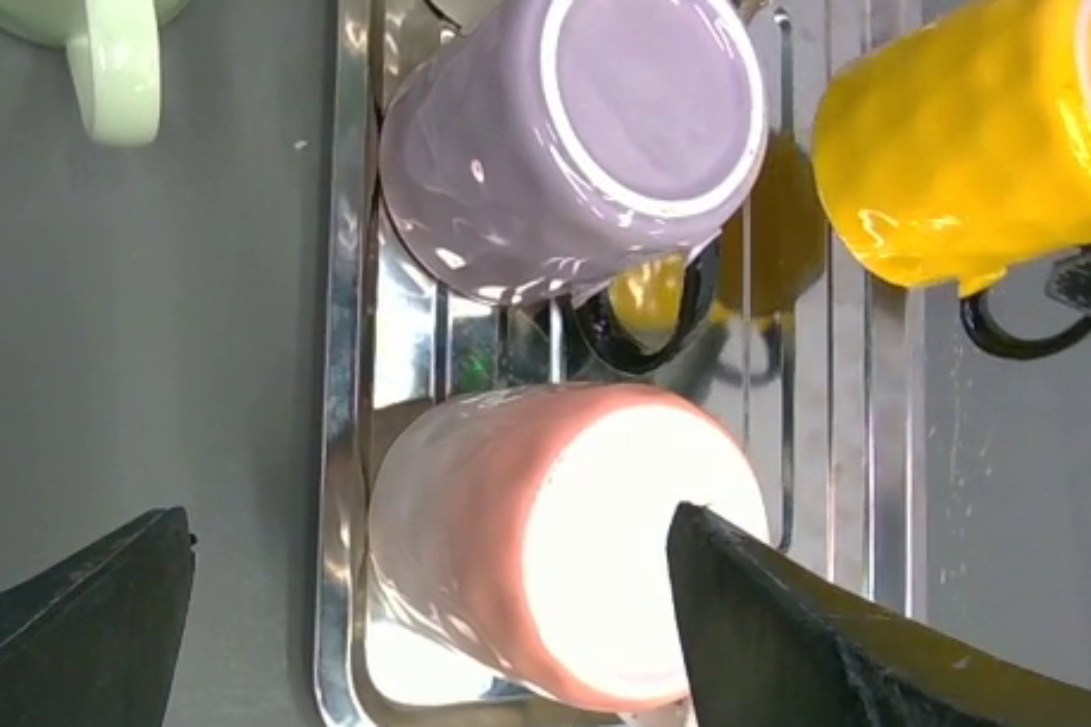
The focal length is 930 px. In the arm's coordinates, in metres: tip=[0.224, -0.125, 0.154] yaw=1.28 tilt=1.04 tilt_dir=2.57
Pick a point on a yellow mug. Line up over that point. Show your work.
Yellow mug: pixel (992, 141)
Where the gripper would land: (233, 522)
Error right in the picture ≈ 0.195 m
Error up in the picture ≈ 0.109 m
Picture right, in the arm's axes = (cos(yaw), sin(yaw)) = (cos(1.28), sin(1.28)) = (0.287, 0.958)
Picture up, in the arm's axes = (-sin(yaw), cos(yaw)) = (-0.958, 0.287)
Move = error right * picture right + error up * picture up = 0.195 * (0.287, 0.958) + 0.109 * (-0.958, 0.287) = (-0.048, 0.218) m
Goal = tip + move = (0.224, -0.125) + (-0.048, 0.218) = (0.176, 0.093) m
Distance to move = sqrt((-0.048)^2 + 0.218^2) = 0.223 m
Lined up before the move (within 0.02 m)? 0.223 >= 0.02, so no
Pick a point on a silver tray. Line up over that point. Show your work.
Silver tray: pixel (827, 427)
Where the gripper would land: (233, 522)
Error right in the picture ≈ 0.239 m
Error up in the picture ≈ 0.036 m
Picture right, in the arm's axes = (cos(yaw), sin(yaw)) = (cos(1.28), sin(1.28)) = (0.287, 0.958)
Picture up, in the arm's axes = (-sin(yaw), cos(yaw)) = (-0.958, 0.287)
Move = error right * picture right + error up * picture up = 0.239 * (0.287, 0.958) + 0.036 * (-0.958, 0.287) = (0.034, 0.239) m
Goal = tip + move = (0.224, -0.125) + (0.034, 0.239) = (0.258, 0.114) m
Distance to move = sqrt(0.034^2 + 0.239^2) = 0.241 m
Lined up before the move (within 0.02 m)? 0.241 >= 0.02, so no
